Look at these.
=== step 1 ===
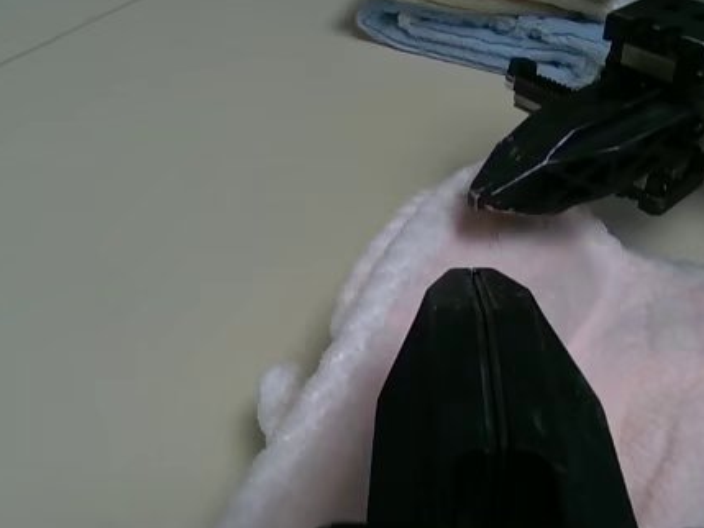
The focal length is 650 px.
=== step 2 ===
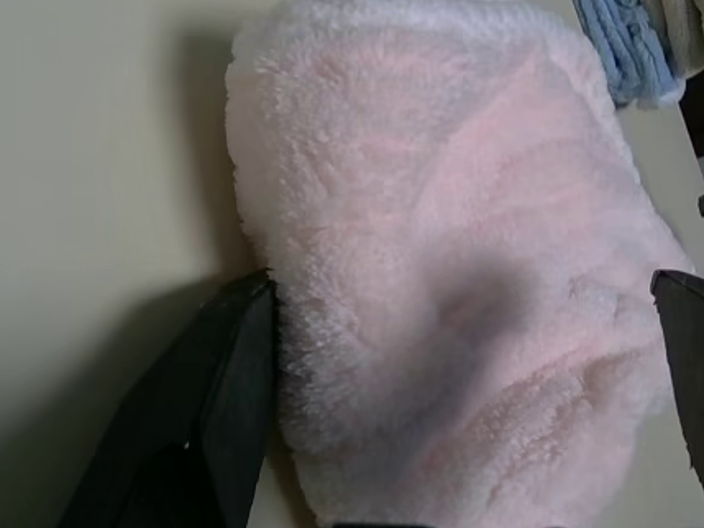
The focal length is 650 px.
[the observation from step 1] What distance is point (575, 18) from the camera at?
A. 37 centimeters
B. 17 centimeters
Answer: A
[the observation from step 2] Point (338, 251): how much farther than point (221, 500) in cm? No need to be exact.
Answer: 3 centimeters
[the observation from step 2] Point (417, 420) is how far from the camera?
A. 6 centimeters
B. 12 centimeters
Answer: B
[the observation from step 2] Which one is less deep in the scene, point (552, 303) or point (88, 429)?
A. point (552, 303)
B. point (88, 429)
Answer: B
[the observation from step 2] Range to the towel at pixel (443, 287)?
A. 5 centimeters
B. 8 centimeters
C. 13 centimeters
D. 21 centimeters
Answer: C
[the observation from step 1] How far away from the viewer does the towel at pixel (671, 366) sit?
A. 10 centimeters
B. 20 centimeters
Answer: B
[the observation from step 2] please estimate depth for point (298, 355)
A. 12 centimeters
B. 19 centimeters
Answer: A
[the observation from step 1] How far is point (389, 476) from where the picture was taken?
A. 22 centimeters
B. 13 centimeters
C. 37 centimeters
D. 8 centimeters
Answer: D
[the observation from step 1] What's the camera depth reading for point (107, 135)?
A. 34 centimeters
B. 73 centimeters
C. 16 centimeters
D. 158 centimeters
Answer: A
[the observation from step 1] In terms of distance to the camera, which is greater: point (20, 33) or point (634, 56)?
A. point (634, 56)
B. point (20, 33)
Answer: B
